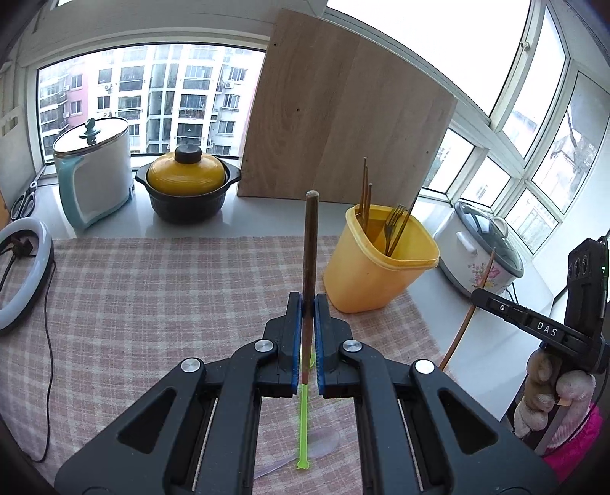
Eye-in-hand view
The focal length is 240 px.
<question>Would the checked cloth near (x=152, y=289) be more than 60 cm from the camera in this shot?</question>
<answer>no</answer>
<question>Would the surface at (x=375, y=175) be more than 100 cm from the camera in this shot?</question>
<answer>no</answer>
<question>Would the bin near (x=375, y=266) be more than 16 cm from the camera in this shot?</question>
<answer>yes</answer>
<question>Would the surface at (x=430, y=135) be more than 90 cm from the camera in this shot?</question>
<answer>no</answer>
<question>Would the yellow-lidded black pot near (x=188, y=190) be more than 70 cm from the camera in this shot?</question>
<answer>no</answer>
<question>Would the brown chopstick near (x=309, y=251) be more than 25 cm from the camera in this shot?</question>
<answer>no</answer>
